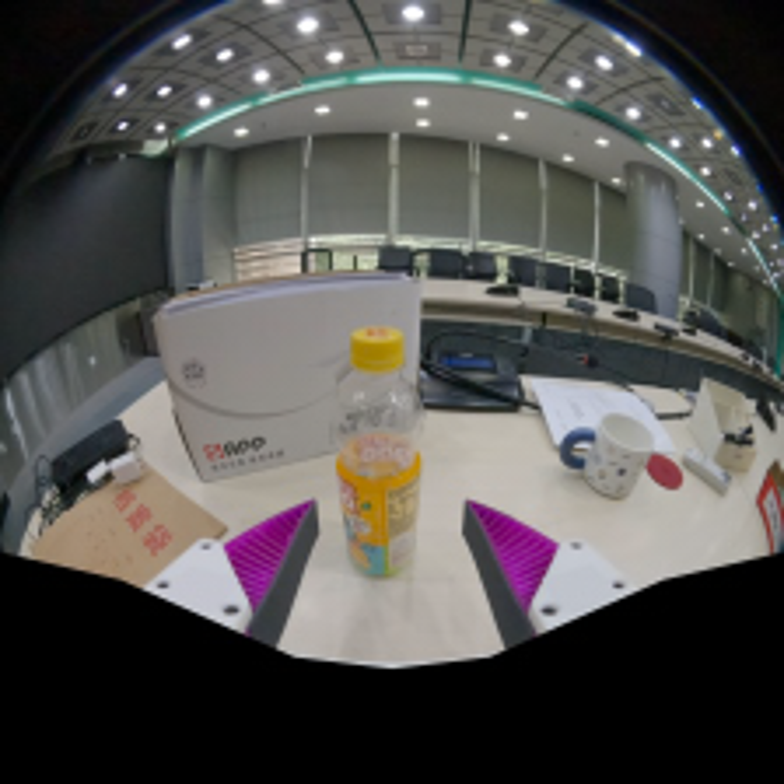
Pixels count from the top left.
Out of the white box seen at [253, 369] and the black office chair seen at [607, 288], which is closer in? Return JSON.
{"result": "white box"}

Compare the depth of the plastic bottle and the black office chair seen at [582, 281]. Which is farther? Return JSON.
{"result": "black office chair"}

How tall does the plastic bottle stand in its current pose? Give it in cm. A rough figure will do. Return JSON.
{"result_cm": 21}

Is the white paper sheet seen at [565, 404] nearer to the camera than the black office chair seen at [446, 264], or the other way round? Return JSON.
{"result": "white paper sheet"}

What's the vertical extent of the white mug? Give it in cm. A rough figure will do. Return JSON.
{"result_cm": 8}

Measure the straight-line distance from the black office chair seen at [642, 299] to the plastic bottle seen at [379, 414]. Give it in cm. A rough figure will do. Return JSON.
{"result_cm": 385}

